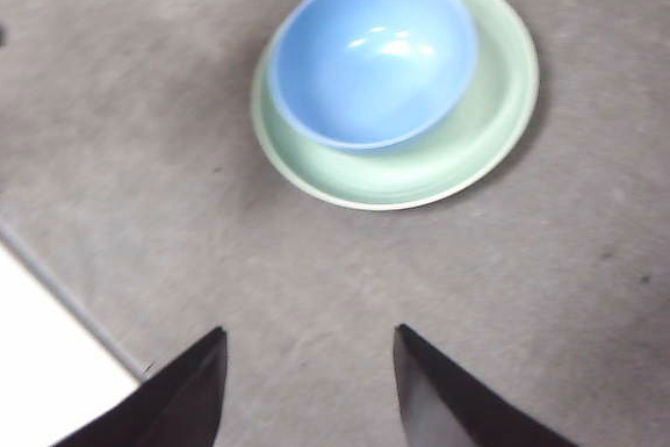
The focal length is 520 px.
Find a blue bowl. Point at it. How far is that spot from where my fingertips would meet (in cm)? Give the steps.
Where the fingertips would meet: at (311, 343), depth ~ 12.3 cm
Blue bowl: at (372, 62), depth ~ 40.5 cm
Forward = object depth - fingertip depth = 40.5 - 12.3 = 28.2 cm
Right of the fingertips ~ 4.9 cm
Down from the fingertips ~ -15.0 cm
Distance = sqrt(forward**2 + right**2 + down**2) = sqrt(28.2**2 + 4.9**2 + (-15.0)**2) = 32.3 cm
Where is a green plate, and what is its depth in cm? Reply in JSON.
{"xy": [416, 173], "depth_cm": 36.6}
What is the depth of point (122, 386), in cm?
37.3
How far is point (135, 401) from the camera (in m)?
0.088
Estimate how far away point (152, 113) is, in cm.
45.2
